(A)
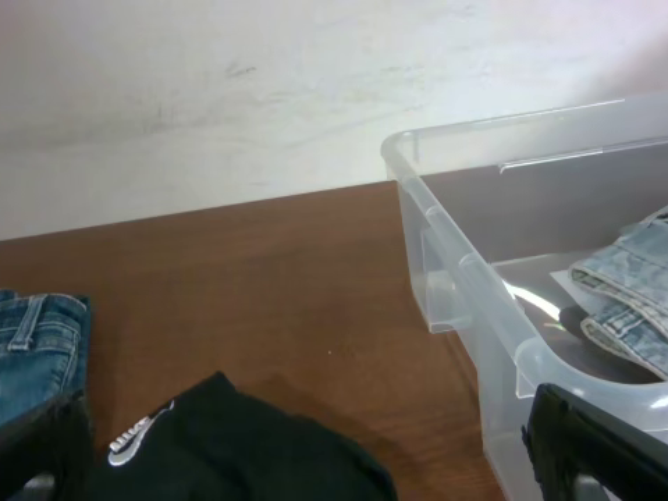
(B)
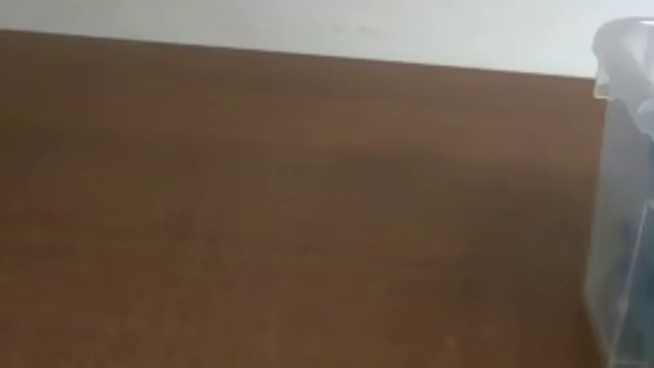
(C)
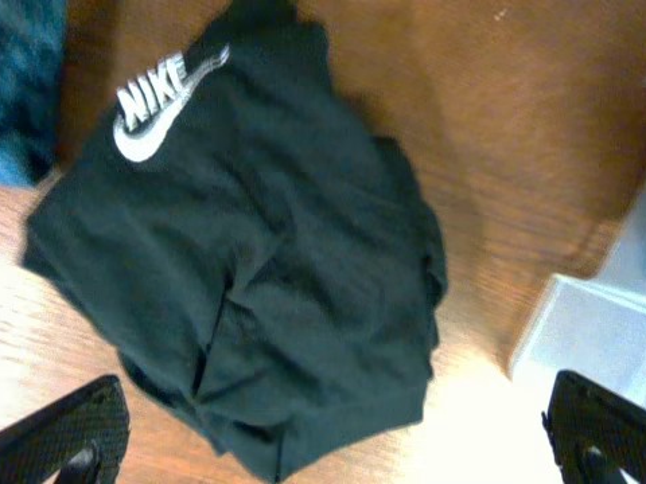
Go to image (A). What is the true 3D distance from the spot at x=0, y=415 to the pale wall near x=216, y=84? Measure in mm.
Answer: 424
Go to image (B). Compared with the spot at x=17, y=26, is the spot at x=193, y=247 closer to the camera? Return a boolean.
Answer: true
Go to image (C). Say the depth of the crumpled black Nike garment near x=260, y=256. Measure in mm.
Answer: 174
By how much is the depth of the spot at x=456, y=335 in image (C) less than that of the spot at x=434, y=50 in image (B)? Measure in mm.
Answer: 388
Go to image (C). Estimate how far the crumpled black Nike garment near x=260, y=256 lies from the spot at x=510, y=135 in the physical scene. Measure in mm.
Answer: 135
